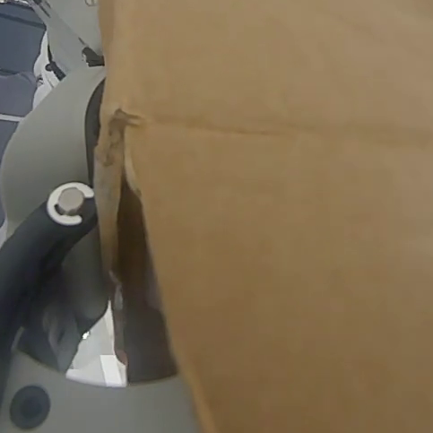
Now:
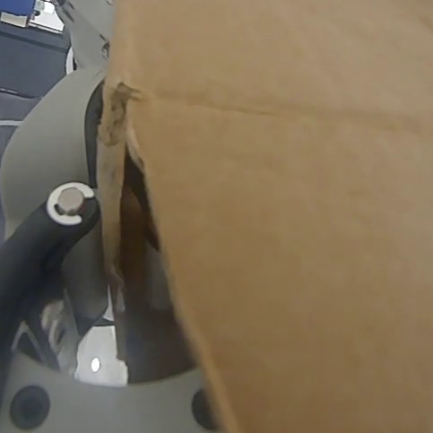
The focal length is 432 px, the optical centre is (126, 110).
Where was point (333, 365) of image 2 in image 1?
moved
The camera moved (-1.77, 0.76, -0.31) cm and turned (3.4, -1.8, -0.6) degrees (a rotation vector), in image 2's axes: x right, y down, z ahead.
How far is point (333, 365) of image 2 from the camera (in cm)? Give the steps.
In image 1: it moved, so can't triangulate
Depth by eye ≈ 5.6 cm
